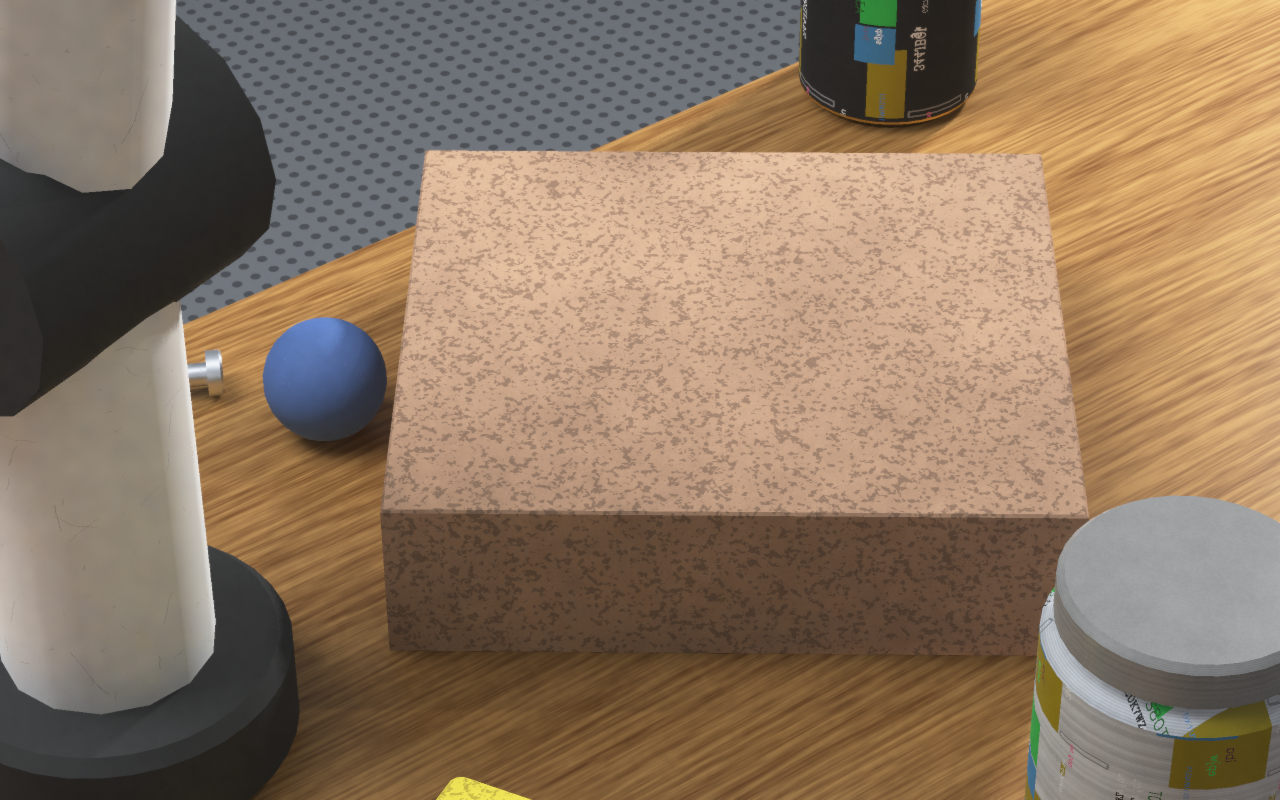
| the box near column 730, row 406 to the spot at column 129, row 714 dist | 20 cm |
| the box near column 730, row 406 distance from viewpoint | 103 cm |
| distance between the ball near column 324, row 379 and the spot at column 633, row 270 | 10 cm |
